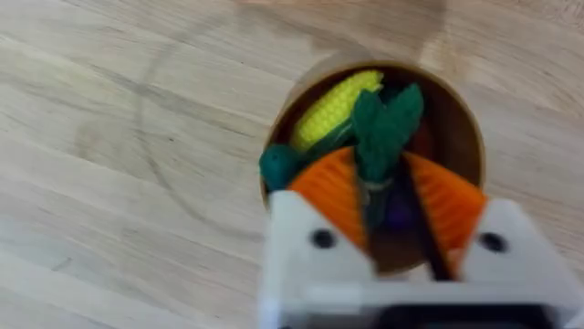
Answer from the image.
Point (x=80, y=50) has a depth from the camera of 0.338 m.
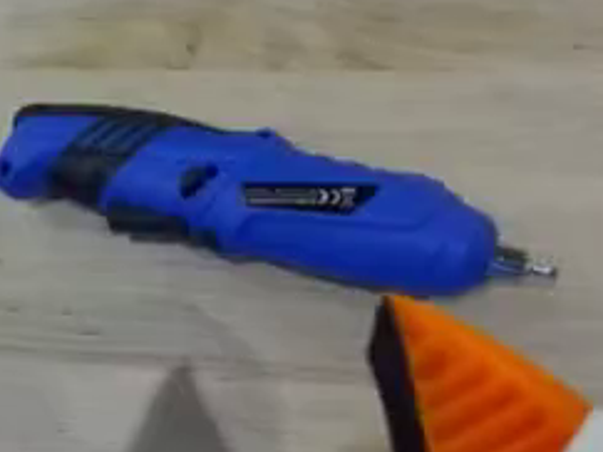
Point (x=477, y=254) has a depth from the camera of 0.354 m.
